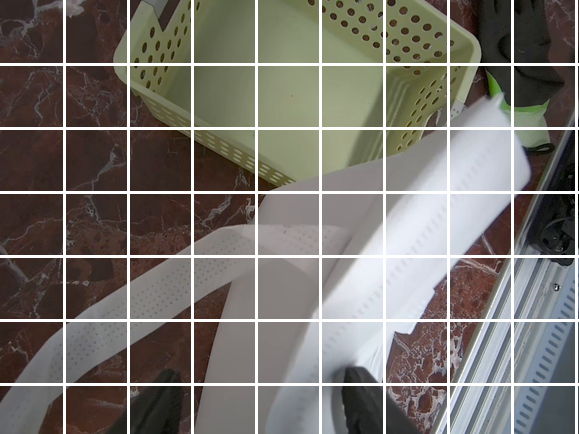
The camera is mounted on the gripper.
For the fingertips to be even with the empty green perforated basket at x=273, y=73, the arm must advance 301 mm.
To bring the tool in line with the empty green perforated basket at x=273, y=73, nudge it right.
